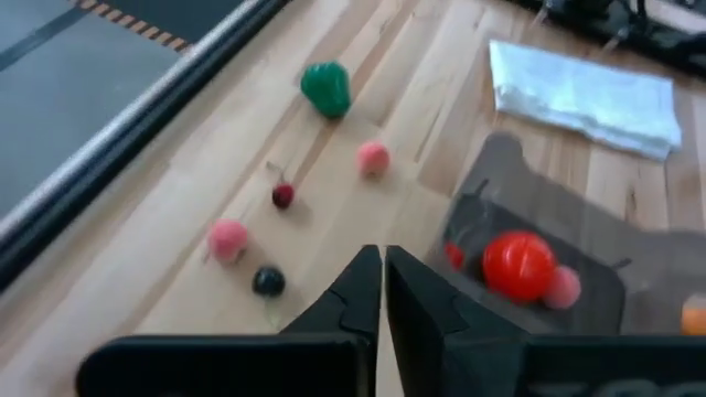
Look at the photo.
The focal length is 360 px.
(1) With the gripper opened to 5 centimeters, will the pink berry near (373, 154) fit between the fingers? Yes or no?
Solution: Yes.
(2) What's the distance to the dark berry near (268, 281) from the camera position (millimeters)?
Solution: 269 millimeters.
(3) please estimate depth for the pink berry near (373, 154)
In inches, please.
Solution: 13.2 inches.
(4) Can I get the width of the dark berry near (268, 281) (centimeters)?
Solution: 2.4 centimeters.
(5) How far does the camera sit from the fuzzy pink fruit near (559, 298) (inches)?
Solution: 11.6 inches.
